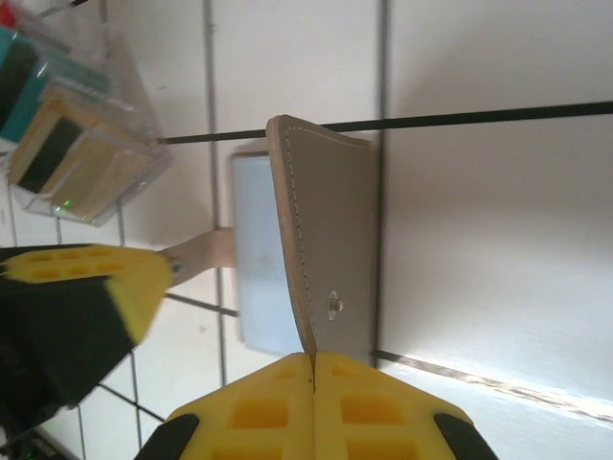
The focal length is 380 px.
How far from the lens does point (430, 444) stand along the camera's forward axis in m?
0.055

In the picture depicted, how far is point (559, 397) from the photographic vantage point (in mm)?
132

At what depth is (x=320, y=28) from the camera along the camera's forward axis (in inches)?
6.44

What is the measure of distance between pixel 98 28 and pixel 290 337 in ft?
0.759

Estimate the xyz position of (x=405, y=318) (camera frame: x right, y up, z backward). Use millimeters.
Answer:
(42, -36, -159)

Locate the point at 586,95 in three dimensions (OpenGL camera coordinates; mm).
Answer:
(87, 43, -116)

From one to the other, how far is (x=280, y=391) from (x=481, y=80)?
0.123 metres

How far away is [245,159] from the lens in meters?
0.180

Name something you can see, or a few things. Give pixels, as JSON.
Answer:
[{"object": "clear plastic case", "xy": [81, 158]}]

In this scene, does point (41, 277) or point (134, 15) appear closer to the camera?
point (41, 277)

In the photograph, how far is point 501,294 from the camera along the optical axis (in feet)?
0.452

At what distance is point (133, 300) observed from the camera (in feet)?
0.530

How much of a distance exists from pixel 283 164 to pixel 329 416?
53 mm

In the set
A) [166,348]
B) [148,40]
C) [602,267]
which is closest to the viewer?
[602,267]

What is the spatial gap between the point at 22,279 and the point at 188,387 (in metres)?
0.143

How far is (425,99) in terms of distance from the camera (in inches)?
5.64

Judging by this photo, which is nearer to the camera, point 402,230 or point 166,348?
point 402,230

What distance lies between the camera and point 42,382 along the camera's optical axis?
150mm
